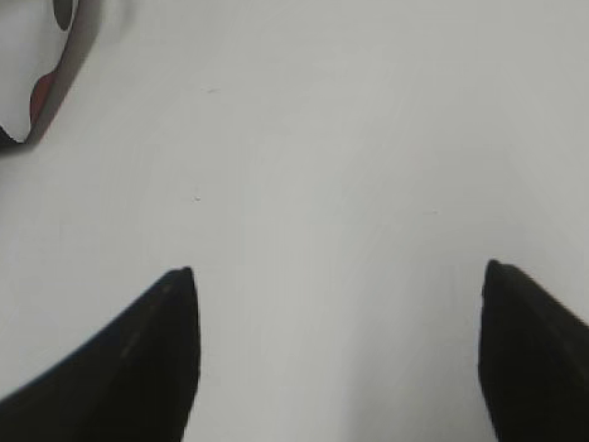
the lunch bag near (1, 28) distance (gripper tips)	16.0 in
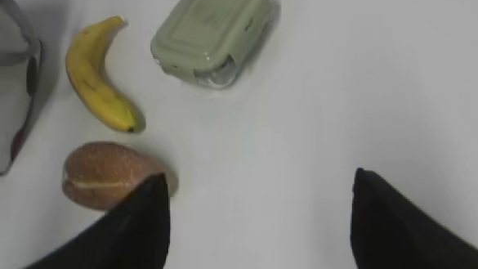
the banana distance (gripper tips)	16.0 in
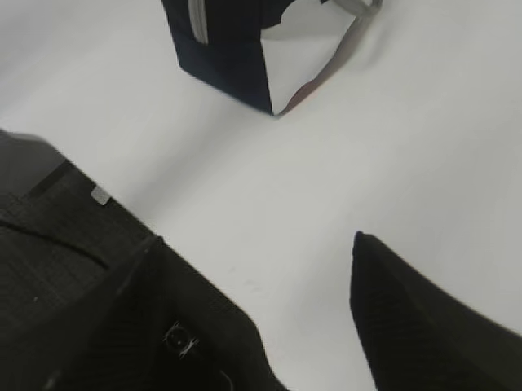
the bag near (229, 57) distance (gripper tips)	12.9 in
